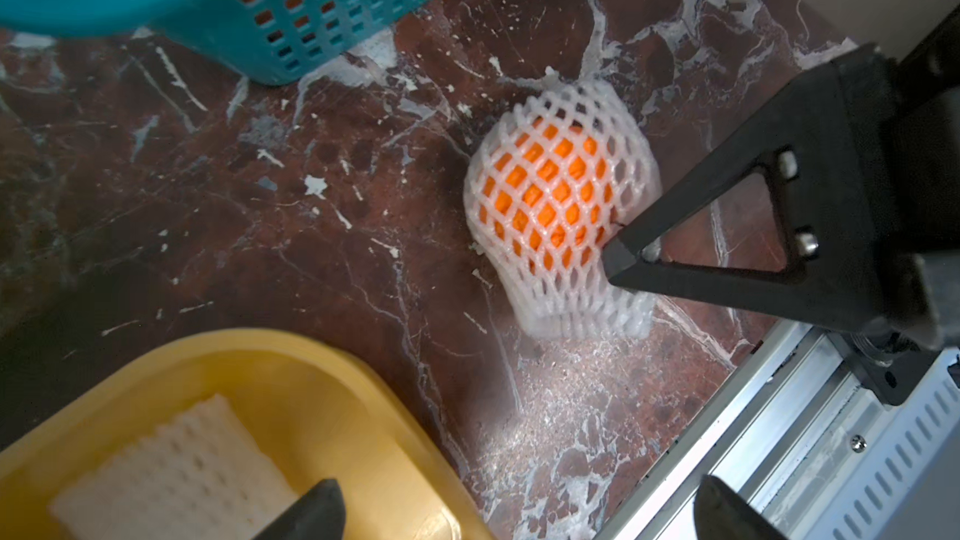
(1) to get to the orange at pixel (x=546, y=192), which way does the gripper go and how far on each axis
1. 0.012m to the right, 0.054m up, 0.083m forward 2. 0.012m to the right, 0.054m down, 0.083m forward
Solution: 1
